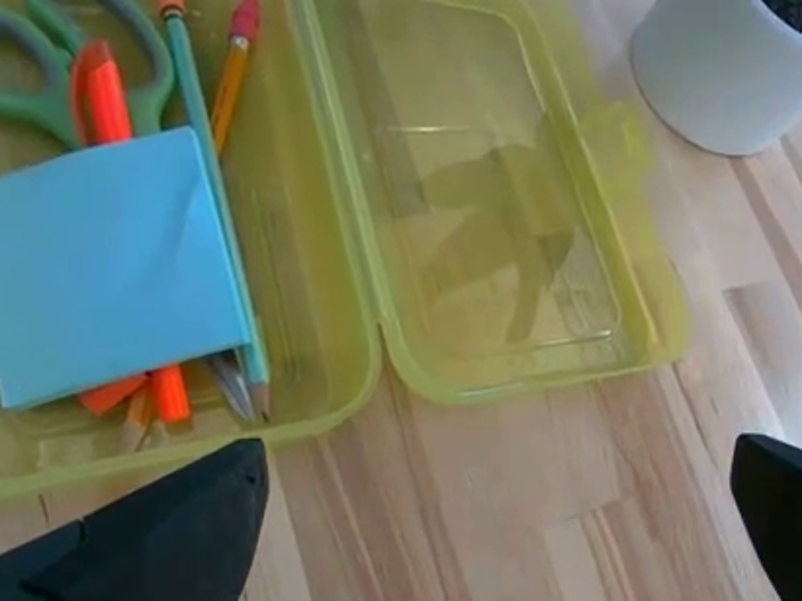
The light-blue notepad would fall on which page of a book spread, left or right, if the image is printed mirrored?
right
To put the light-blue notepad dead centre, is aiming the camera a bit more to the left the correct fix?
yes
